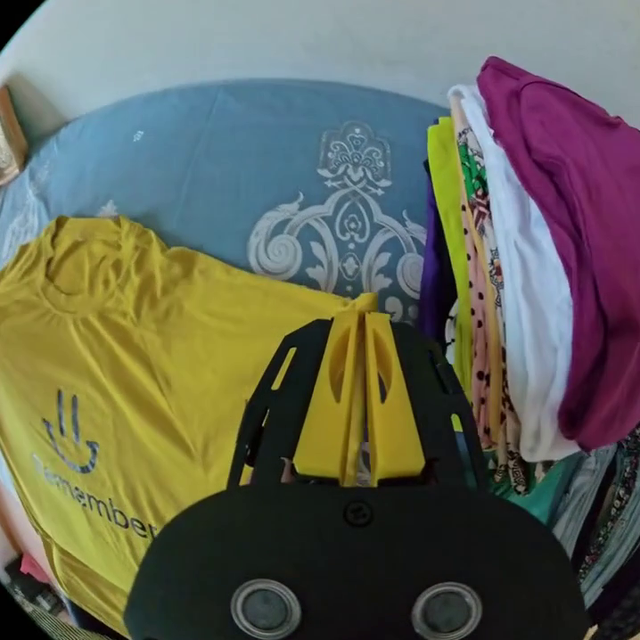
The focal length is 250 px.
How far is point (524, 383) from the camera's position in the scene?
0.12 m

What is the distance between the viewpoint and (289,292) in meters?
0.32

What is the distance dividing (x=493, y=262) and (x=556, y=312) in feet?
0.22

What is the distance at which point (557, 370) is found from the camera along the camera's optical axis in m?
0.11

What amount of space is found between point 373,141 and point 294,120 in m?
0.14

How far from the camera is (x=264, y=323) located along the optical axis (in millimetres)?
313

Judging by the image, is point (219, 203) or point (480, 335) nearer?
point (480, 335)

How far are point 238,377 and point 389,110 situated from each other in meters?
0.51

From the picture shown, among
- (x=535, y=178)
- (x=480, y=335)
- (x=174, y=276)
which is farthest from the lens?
(x=174, y=276)

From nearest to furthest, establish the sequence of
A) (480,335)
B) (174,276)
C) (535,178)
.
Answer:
(535,178), (480,335), (174,276)

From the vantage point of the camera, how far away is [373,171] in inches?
13.42

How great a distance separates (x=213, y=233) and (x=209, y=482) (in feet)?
1.11

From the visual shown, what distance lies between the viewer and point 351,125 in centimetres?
35.0

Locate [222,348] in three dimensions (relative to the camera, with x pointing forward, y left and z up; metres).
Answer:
(0.310, 0.126, -0.035)

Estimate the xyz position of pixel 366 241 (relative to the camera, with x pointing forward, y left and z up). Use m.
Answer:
(0.329, -0.062, 0.109)

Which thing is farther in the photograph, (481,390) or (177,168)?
(177,168)

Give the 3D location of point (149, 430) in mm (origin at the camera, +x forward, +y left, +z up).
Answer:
(297, 249, -152)

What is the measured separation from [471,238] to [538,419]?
0.17m

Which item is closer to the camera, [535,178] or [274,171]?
[535,178]

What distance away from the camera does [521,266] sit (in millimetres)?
131

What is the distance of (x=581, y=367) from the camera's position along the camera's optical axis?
8.9 centimetres

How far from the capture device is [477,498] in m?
0.04

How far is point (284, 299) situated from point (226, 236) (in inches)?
4.92
